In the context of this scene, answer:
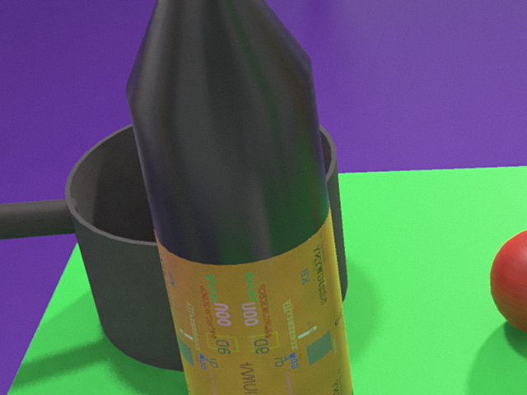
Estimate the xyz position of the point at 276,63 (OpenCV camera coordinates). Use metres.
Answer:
(0.006, -0.060, 0.600)

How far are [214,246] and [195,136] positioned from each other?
59 mm

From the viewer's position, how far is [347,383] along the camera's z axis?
0.71 m

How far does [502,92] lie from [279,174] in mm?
1880

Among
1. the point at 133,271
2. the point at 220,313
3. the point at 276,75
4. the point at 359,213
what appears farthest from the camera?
the point at 359,213

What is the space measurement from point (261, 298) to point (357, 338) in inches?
7.59

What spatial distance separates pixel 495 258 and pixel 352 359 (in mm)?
104

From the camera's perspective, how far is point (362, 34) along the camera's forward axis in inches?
107.15

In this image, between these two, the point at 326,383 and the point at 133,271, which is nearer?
the point at 326,383

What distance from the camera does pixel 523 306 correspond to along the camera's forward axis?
771 mm

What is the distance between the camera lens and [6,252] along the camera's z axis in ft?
7.22

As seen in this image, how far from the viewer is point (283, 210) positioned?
0.62 m

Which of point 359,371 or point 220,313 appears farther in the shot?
point 359,371

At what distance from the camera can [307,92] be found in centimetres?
61.5

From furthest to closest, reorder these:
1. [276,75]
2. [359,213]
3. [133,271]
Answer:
[359,213] → [133,271] → [276,75]

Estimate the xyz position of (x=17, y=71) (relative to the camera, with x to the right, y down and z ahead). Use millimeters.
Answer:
(-511, -263, 2792)

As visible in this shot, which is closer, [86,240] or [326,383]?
[326,383]

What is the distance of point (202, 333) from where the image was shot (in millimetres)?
663

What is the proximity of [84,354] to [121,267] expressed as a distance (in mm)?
87

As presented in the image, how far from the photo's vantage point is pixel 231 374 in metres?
0.67

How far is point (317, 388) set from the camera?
2.239ft

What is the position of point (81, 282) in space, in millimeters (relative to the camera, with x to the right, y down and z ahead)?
(-124, 58, 914)

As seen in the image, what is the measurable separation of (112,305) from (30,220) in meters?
0.07
